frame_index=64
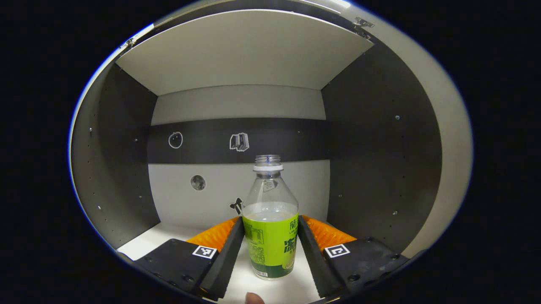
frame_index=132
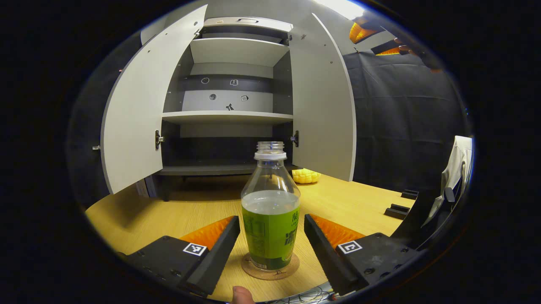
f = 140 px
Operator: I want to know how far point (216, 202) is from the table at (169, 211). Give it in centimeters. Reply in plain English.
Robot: It's about 18.1 centimeters.
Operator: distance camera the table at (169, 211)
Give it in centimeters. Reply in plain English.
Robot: Maybe 30.8 centimeters.
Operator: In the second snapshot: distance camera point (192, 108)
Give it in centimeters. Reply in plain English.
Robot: That's 59.8 centimeters.
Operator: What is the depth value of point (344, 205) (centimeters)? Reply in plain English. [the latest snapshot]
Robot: The camera is 39.3 centimeters from point (344, 205).
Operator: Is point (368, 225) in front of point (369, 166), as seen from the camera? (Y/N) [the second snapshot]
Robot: Y
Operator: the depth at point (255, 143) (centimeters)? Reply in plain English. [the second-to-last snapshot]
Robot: That's 31.1 centimeters.
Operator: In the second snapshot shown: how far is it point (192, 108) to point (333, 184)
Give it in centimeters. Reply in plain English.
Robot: 85.5 centimeters
